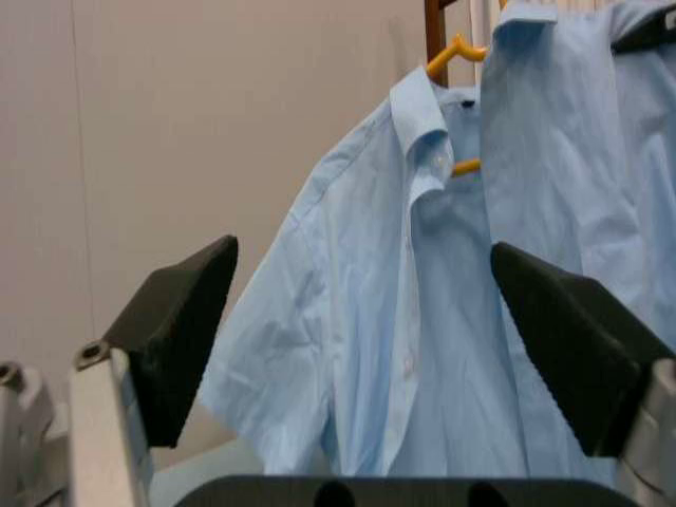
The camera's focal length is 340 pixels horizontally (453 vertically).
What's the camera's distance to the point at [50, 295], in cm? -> 45.9
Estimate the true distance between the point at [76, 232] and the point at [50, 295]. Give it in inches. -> 2.8
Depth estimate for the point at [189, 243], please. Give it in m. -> 0.570
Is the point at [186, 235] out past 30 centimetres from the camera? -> yes
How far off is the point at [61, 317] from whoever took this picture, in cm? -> 46.6
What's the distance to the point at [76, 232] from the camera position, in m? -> 0.477
